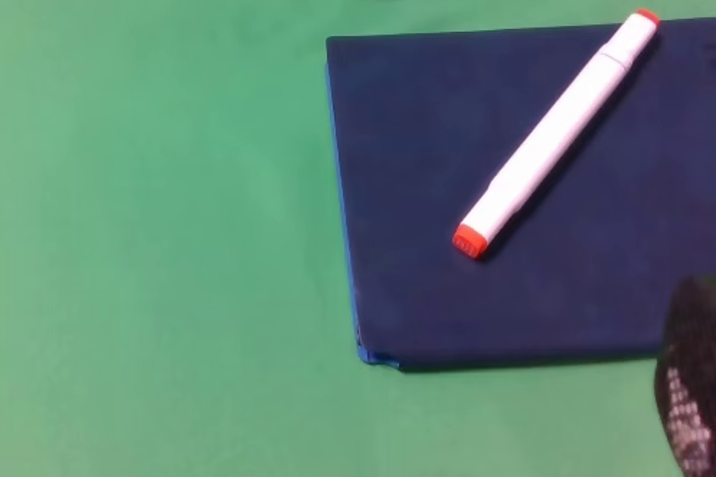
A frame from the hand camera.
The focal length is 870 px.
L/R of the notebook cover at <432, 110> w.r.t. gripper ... right
